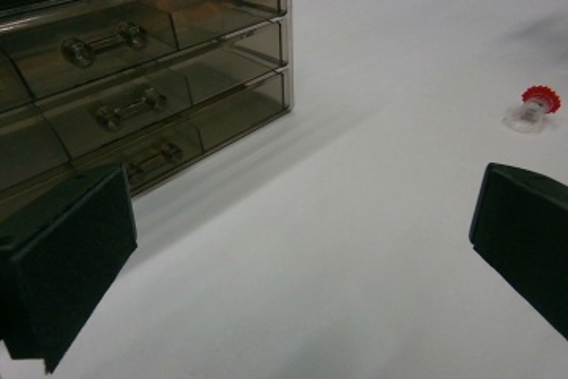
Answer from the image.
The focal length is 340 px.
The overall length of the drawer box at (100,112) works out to 6.9 cm.
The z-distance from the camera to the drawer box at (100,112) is 16.7 cm.
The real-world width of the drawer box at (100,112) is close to 2.9 cm.
